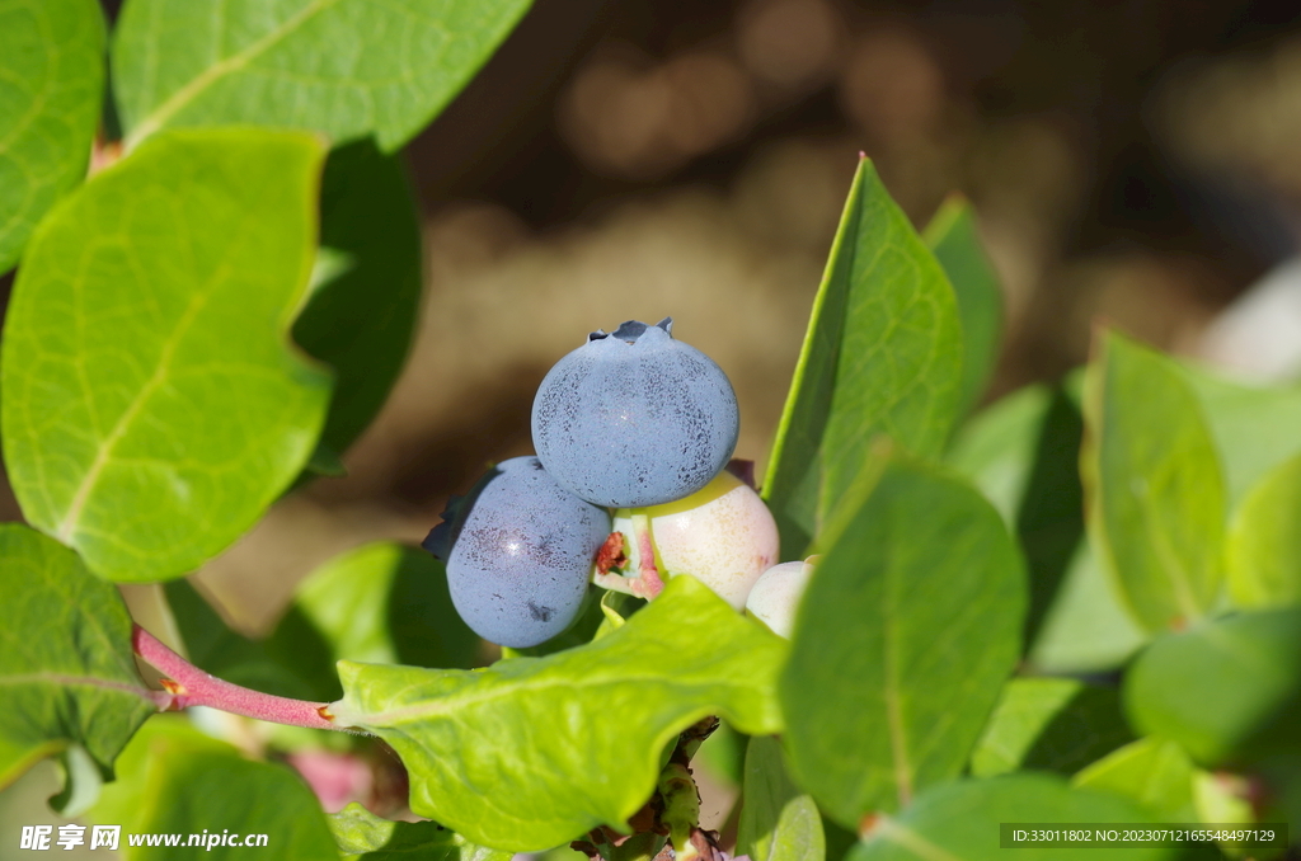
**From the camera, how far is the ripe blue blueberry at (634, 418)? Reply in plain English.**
The ripe blue blueberry at (634, 418) has a depth from the camera of 10.1 cm.

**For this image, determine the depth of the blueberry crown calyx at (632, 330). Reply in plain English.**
The blueberry crown calyx at (632, 330) is at a depth of 10.6 cm.

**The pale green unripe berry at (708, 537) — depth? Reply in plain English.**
From the lens, the pale green unripe berry at (708, 537) is about 10.8 cm away.

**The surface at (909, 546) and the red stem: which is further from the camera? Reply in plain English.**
In this photo, of the surface at (909, 546) and the red stem, the more distant one is the red stem.

